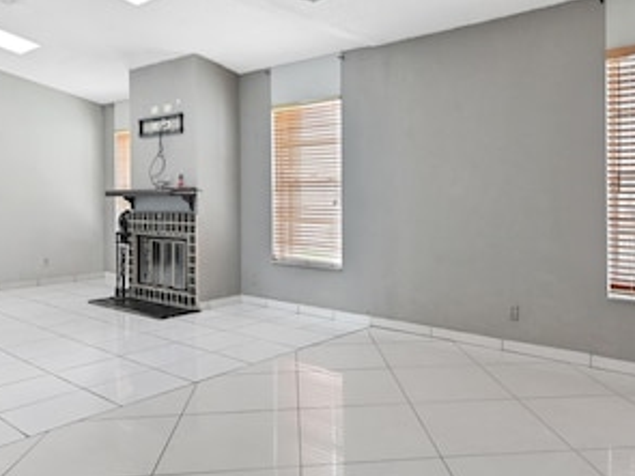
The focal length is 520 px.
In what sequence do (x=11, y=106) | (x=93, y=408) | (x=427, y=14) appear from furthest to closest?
1. (x=11, y=106)
2. (x=427, y=14)
3. (x=93, y=408)

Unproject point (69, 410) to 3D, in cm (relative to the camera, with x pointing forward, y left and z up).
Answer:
(326, 144, -99)

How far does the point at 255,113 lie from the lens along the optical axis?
6053 millimetres

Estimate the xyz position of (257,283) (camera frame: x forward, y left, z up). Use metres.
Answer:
(6.22, 0.68, -0.49)

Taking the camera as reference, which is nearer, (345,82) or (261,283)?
(345,82)

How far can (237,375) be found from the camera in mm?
3805

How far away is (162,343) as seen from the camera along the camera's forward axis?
186 inches

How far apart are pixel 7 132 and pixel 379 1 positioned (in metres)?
6.18

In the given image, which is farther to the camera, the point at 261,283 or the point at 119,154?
the point at 119,154

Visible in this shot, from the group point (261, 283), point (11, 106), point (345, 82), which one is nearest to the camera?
point (345, 82)

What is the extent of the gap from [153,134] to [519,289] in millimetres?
4521

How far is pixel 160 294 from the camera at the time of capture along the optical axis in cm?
645

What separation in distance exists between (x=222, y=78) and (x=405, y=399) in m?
4.31

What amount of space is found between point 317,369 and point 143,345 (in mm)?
1671

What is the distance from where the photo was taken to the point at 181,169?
20.0ft

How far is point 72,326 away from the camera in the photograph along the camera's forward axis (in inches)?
214

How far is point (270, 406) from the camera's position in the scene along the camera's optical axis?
3237 millimetres

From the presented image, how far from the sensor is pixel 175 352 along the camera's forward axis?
14.6 ft

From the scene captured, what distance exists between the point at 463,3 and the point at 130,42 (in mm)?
3589

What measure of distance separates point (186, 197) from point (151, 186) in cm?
80

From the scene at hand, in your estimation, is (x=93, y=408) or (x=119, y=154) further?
(x=119, y=154)

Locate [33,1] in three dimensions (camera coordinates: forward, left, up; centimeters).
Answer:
(477, 258, 218)

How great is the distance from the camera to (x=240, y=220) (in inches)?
250
